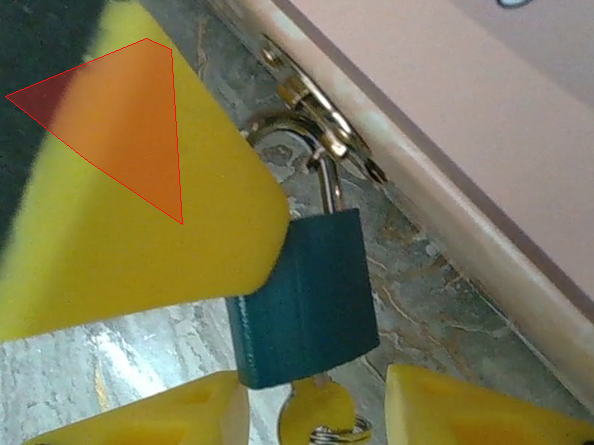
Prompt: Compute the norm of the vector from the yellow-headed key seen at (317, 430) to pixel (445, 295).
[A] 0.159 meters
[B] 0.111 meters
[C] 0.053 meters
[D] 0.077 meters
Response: C

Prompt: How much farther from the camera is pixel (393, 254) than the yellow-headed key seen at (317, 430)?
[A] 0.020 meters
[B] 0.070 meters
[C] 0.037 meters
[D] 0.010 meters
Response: C

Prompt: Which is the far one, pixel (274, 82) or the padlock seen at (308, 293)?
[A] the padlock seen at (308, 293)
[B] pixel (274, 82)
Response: B

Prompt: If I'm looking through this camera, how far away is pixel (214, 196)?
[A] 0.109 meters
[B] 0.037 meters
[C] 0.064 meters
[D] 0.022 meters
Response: C

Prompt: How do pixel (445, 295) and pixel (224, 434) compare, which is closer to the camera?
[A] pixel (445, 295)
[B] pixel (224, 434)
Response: B

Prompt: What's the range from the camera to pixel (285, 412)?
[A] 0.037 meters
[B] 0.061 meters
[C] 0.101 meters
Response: C

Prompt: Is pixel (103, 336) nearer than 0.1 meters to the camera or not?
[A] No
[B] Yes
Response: A

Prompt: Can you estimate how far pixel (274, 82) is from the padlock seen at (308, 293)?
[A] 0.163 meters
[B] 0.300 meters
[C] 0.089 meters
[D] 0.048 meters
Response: C

